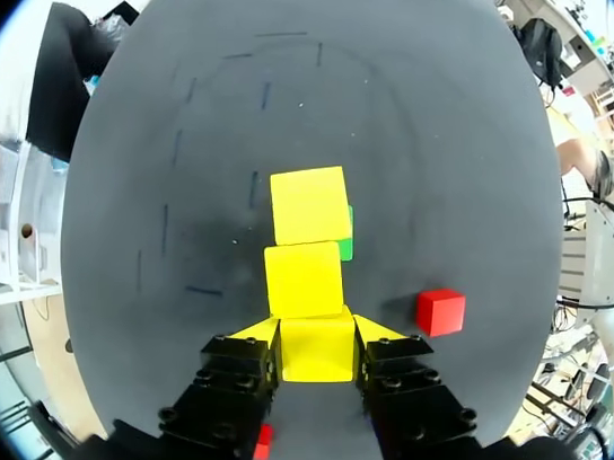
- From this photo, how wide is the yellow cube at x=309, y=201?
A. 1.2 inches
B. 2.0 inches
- A
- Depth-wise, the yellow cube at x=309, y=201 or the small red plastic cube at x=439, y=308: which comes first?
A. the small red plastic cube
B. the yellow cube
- B
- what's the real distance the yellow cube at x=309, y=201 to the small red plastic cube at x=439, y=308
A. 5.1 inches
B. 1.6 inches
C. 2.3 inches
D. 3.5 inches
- A
